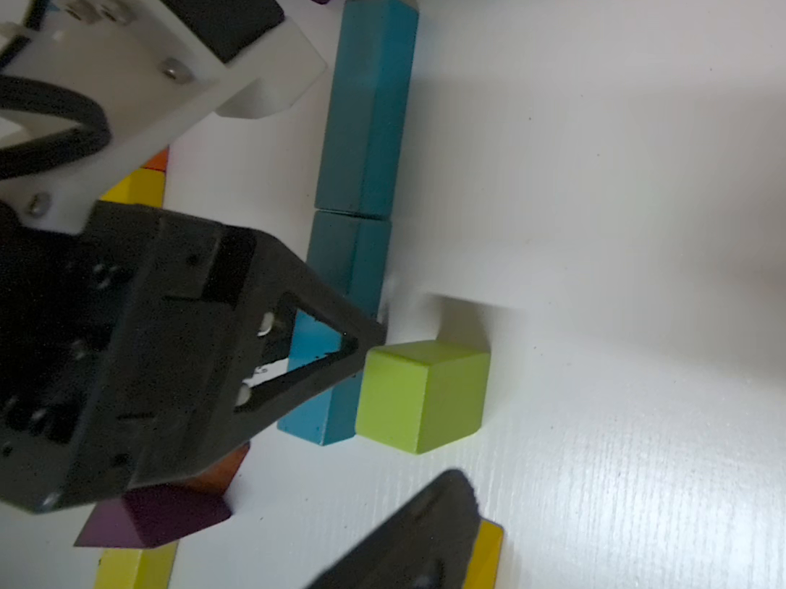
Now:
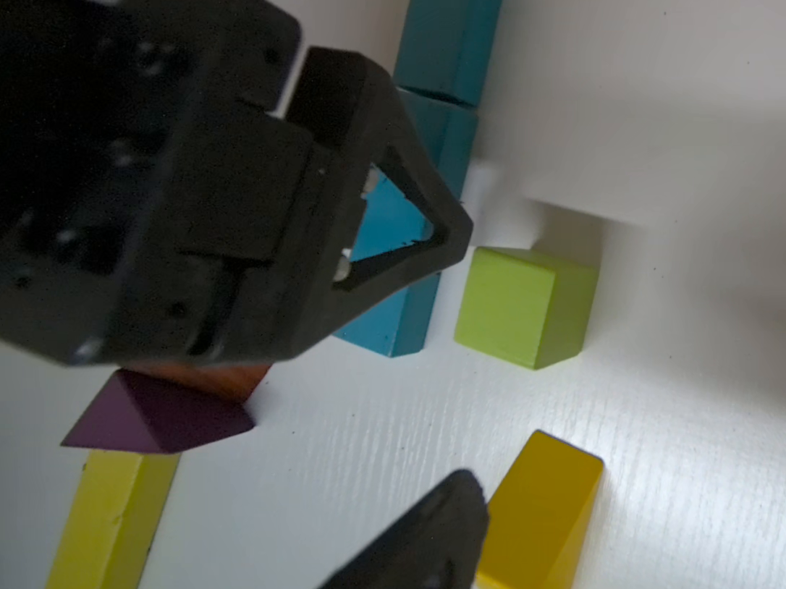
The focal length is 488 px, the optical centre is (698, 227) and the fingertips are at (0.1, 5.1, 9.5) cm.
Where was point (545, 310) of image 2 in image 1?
[422, 401]
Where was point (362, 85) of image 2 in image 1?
[252, 255]
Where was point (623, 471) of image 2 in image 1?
[526, 532]
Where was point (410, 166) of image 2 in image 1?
[309, 300]
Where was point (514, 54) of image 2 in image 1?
[416, 168]
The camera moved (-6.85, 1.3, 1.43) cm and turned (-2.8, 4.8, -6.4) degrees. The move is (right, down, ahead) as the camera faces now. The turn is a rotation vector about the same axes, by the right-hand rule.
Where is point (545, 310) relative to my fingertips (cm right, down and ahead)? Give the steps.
In image 1: (422, 401)
Lens distortion: small
With the camera's turn undone = (422, 401) rotated by (2.8, -4.8, 6.4) degrees = (353, 348)
Disparity in x = 353 − 545 = -192 px
Pixels from centre = 353 − 698 = -345 px
Depth = (focal length × move right − pixels from centre × move ahead) / disparity = (488 × (-6.85) − (-345) × 1.43) / (-192) = (-3342.8 − (-493.35)) / (-192) = -2849.45 / (-192) = 14.8 cm
Right of the camera ≈ -4.7 cm
Down from the camera ≈ 2.3 cm
Offset = (right, down, depth) − fingertips = (-4.7, 2.3, 14.8) − (0.1, 5.1, 9.5) = (-4.8, -2.8, 5.3) cm
Is that point where the fingertips would close? no
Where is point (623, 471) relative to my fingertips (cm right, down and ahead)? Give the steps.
In image 1: (526, 532)
Lens distortion: small
With the camera's turn undone = (526, 532) rotated by (2.8, -4.8, 6.4) degrees = (452, 487)
Disparity in x = 452 − 623 = -171 px
Pixels from centre = 452 − 698 = -246 px
Depth = (focal length × move right − pixels from centre × move ahead) / disparity = (488 × (-6.85) − (-246) × 1.43) / (-171) = (-3342.8 − (-351.78)) / (-171) = -2991.02 / (-171) = 17.5 cm
Right of the camera ≈ -2.7 cm
Down from the camera ≈ 8.2 cm
Offset = (right, down, depth) − fingertips = (-2.7, 8.2, 17.5) − (0.1, 5.1, 9.5) = (-2.8, 3.1, 8.0) cm
Is that point where the fingertips would close? no
